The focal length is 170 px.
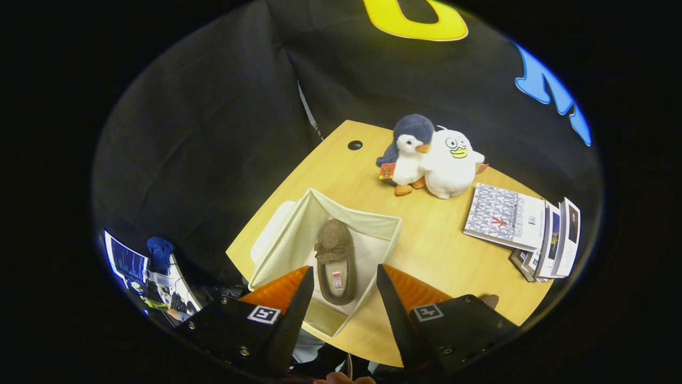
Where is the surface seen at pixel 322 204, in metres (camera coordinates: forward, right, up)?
(0.373, -0.052, -0.013)

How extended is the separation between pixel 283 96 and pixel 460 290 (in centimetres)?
114.4

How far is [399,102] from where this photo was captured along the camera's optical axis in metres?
0.510

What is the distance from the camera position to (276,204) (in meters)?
0.551

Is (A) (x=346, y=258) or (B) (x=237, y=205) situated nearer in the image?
(A) (x=346, y=258)

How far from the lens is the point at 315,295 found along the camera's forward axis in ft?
1.169

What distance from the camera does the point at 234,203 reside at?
85.4 centimetres

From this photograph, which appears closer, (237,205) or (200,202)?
(200,202)

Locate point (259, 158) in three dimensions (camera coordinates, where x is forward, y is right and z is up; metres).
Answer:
(0.854, -0.477, 0.256)

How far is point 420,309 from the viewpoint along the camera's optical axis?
0.222ft

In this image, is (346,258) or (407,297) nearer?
(407,297)

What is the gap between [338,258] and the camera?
1.082 feet

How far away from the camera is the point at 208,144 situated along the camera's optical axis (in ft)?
1.889

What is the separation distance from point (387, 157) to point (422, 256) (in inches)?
11.46

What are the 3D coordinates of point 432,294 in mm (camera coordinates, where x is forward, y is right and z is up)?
(86, 55, -70)

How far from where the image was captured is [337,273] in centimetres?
32.4

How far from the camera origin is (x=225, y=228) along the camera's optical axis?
0.861 meters

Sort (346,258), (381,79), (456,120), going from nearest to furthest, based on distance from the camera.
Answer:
(346,258) → (456,120) → (381,79)

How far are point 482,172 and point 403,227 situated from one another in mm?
361

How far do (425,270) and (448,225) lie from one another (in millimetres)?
147

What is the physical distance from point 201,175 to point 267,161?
393mm

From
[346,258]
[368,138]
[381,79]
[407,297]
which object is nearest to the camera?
[407,297]

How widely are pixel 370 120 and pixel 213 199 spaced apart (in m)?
0.901
